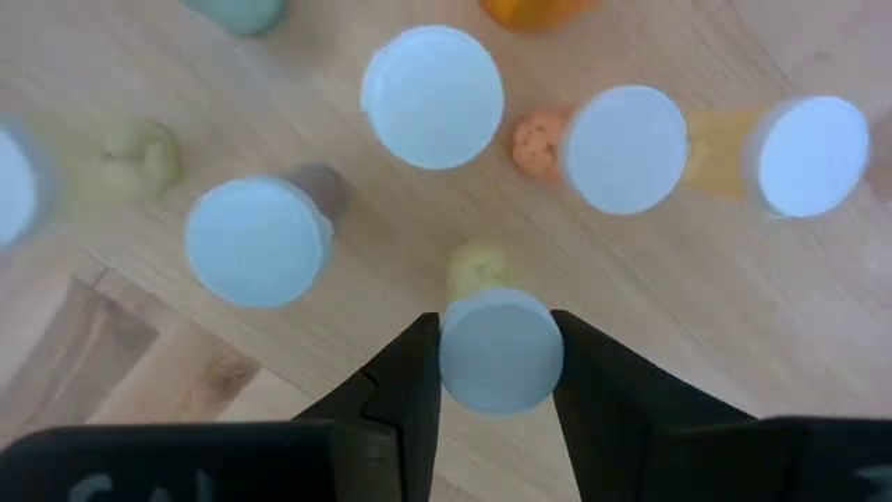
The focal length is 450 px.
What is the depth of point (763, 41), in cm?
15.5
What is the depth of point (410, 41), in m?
0.08
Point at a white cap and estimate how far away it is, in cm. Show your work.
Location: (432, 81)
Edge pixels: (392, 40), (477, 154)
Size in pixels = sqrt((477 - 392)^2 + (154 - 40)^2) = 142 px
Physical size ≈ 2.6 cm
Depth = focal length * physical size / size in pixels = 450 * 2.6 / 142 = 8.2 cm
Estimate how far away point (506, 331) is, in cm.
8.9
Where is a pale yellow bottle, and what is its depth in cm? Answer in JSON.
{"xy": [78, 169], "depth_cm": 13.6}
